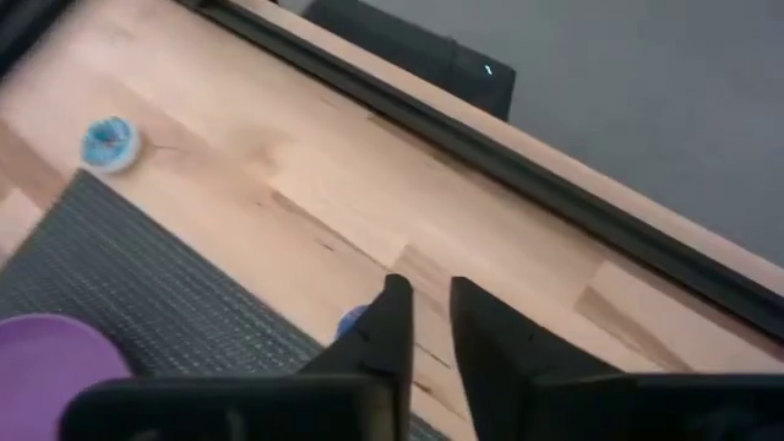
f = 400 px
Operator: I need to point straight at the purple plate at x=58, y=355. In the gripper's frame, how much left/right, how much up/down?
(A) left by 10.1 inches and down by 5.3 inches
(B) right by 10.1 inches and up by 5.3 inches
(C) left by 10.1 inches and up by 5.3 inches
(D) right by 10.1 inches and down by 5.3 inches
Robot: (A)
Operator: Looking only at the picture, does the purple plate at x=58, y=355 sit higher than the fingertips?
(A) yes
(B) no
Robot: (B)
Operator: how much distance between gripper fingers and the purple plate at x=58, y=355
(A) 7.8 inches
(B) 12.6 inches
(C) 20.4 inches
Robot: (B)
